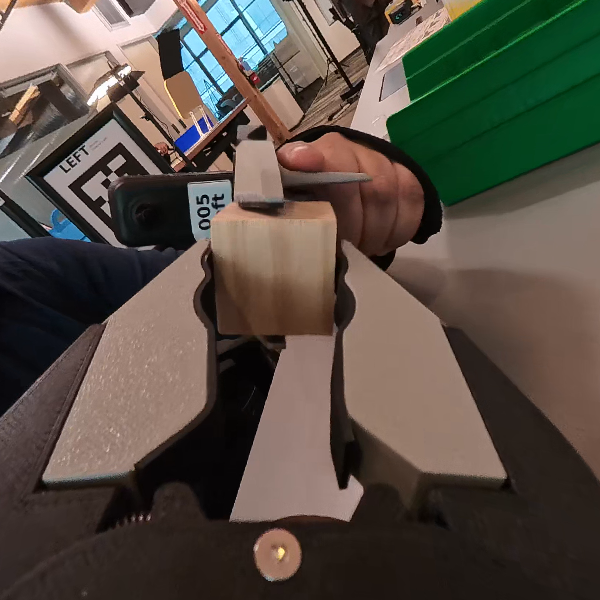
Can you tell how far the surface at (20,332) is from the camera, in cm? 36.5 centimetres
Compute the depth of the surface at (86,228) in camera coordinates. Use cm. 85.3 centimetres
From the camera, how far is the surface at (41,183), in cm? 80.1 centimetres
Next: the surface at (109,566) or the surface at (109,272), which is closer to the camera? the surface at (109,566)
